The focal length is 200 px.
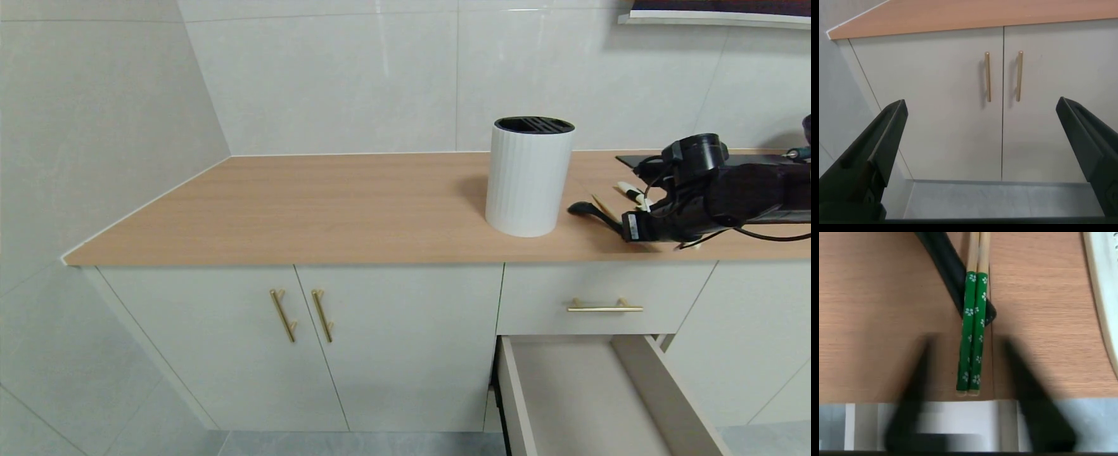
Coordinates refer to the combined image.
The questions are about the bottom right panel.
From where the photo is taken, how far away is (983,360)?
0.544ft

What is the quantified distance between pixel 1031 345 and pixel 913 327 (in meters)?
0.10

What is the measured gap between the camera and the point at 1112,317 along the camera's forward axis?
0.18m

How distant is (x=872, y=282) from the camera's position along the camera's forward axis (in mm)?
162

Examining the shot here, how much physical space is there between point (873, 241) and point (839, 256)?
0.03 m

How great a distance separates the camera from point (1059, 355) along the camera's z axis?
17.7 centimetres

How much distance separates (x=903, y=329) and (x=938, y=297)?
0.04m

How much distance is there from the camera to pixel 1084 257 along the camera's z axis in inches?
7.35

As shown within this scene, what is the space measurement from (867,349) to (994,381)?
104mm

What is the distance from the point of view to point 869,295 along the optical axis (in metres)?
0.16

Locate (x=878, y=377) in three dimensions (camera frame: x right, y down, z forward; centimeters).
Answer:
(-7.2, 2.7, 15.6)

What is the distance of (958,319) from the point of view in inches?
6.61

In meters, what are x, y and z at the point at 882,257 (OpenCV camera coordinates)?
(-0.073, -0.074, 0.166)

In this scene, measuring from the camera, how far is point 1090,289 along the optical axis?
18.4 centimetres

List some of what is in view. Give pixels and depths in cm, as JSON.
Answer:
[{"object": "black spoon", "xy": [950, 275], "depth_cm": 15.7}]
